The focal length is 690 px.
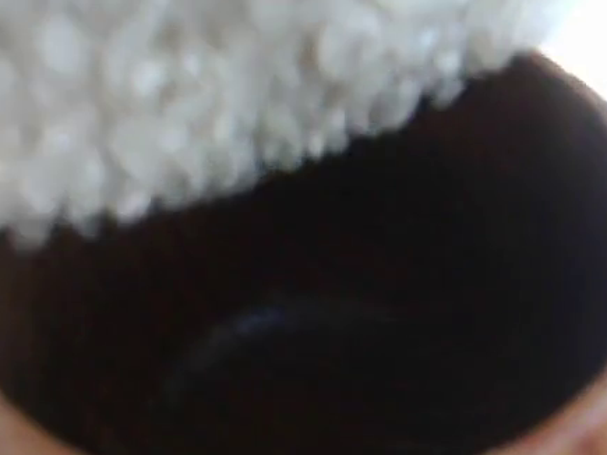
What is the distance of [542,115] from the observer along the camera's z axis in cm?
8.8

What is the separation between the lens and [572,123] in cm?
8.4

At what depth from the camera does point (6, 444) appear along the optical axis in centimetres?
5.7

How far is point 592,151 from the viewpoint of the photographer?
0.270 ft

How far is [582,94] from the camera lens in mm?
82

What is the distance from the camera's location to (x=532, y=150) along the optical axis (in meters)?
0.091
